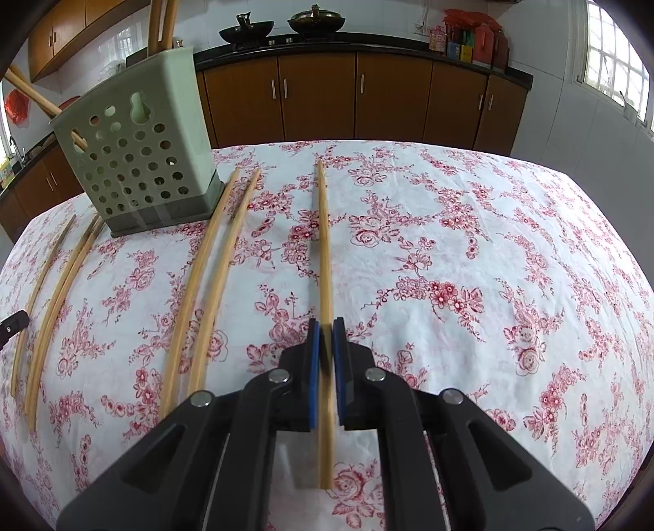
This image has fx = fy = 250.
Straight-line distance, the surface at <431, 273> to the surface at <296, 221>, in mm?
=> 106 mm
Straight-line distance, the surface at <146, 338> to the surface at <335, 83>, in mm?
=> 1299 mm
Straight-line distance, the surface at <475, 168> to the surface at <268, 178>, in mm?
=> 255 mm
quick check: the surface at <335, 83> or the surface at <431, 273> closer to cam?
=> The surface at <431, 273>
